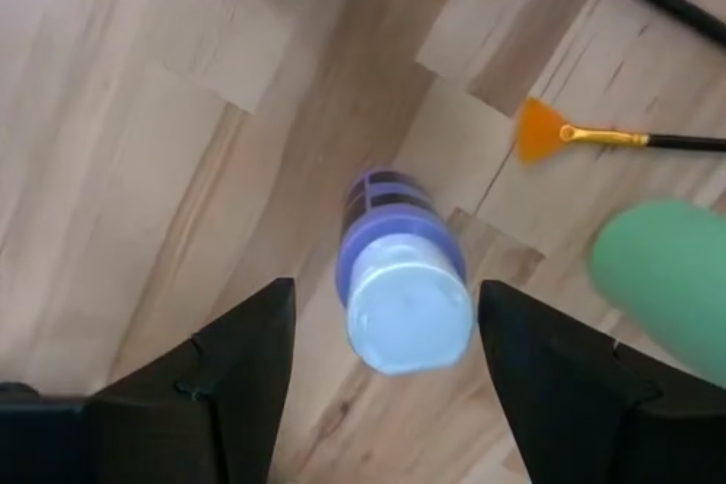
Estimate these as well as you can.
Along the gripper's own axes, the orange fan brush near column 573, row 134 is offset from the fingertips by 79 mm to the right, 26 mm up and 86 mm forward.
From the end effector fingertips to the white cap near column 408, row 298 it is 12 mm.
